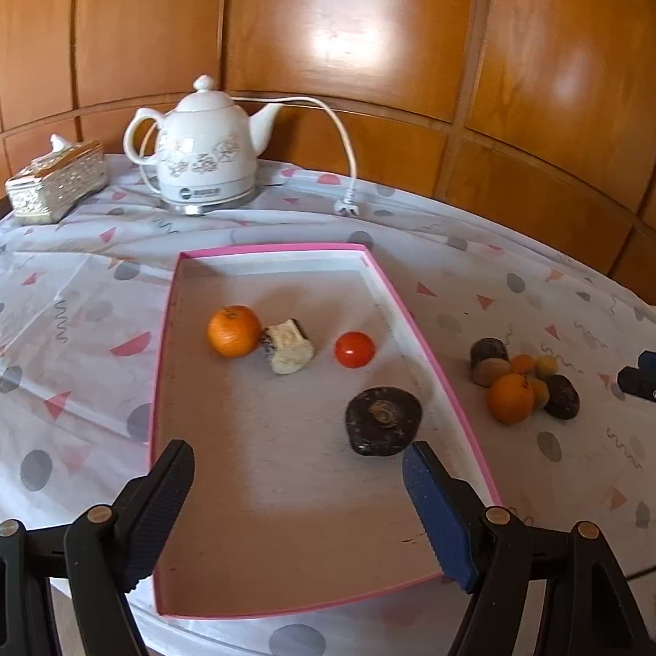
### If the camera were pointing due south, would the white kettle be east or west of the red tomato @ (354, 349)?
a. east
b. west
a. east

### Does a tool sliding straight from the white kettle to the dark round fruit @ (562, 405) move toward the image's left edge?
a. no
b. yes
a. no

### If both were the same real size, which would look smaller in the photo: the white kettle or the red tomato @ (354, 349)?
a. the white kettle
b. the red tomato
a. the white kettle

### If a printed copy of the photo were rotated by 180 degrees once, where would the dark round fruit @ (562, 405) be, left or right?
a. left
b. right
a. left

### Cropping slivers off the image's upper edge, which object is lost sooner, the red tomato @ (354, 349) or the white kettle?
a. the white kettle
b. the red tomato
a. the white kettle

